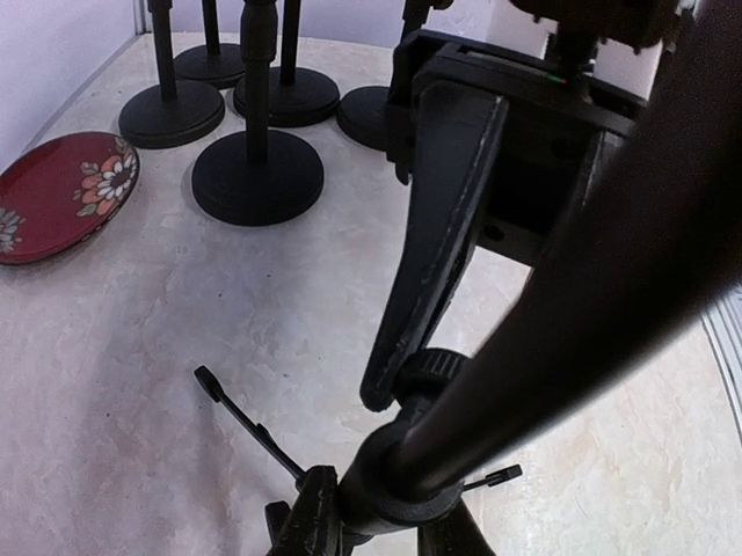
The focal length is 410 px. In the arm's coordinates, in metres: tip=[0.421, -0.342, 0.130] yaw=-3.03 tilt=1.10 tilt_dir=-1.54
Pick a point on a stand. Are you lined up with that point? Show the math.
Stand: pixel (305, 97)
Going straight down, the gripper lands at: (339, 513)
Offset right in the image ~ -0.051 m
Offset up in the image ~ 0.366 m
Image right, in the arm's axes = (cos(yaw), sin(yaw)) = (cos(-3.03), sin(-3.03)) = (-0.994, -0.111)
Image up, in the arm's axes = (-sin(yaw), cos(yaw)) = (0.111, -0.994)
Move = offset right * image right + offset up * image up = -0.051 * (-0.994, -0.111) + 0.366 * (0.111, -0.994) = (0.091, -0.358) m
Goal = tip + move = (0.421, -0.342) + (0.091, -0.358) = (0.512, -0.700) m
Distance to move = sqrt(0.091**2 + (-0.358)**2) = 0.369 m
Lined up (within 0.02 m)? 0.369 >= 0.02, so no
